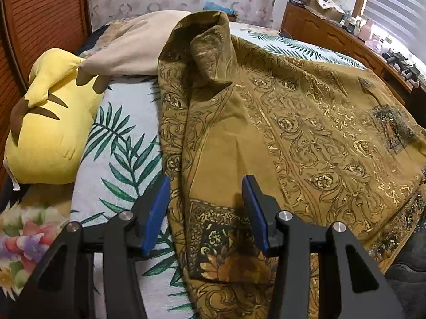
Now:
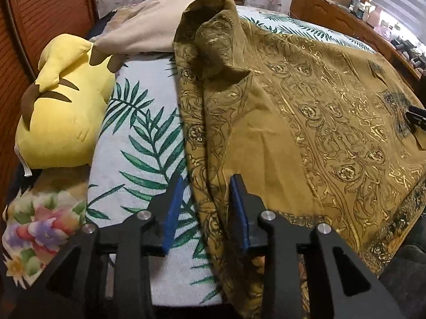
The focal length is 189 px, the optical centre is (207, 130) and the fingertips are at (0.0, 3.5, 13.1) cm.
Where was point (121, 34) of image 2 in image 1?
[107, 56]
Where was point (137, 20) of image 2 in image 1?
[124, 40]
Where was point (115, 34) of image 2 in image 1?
[101, 55]
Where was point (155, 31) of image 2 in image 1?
[140, 53]
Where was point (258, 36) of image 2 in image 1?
[245, 50]
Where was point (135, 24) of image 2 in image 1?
[121, 45]
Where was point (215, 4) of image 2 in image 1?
[207, 20]
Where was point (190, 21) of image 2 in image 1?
[178, 39]
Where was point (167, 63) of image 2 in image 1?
[150, 87]
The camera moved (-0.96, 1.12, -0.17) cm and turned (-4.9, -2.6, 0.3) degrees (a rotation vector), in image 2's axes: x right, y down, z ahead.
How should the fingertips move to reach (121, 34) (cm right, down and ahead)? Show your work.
In image 1: (107, 56)
Lens distortion: too large to triangulate
Depth ≈ 19.7 cm
Right of the camera ≈ -10.8 cm
Down from the camera ≈ -12.0 cm
From the fingertips = (right, down, depth) - fingertips = (-10.8, -12.0, 19.7) - (0.0, 3.5, 13.1) = (-10.8, -15.5, 6.6) cm
Would closing now pinch that exact spot? no
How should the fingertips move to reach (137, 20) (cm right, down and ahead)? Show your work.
In image 1: (124, 40)
Lens distortion: too large to triangulate
Depth ≈ 21.7 cm
Right of the camera ≈ -9.7 cm
Down from the camera ≈ -15.4 cm
From the fingertips = (right, down, depth) - fingertips = (-9.7, -15.4, 21.7) - (0.0, 3.5, 13.1) = (-9.7, -18.9, 8.6) cm
Would closing now pinch that exact spot? no
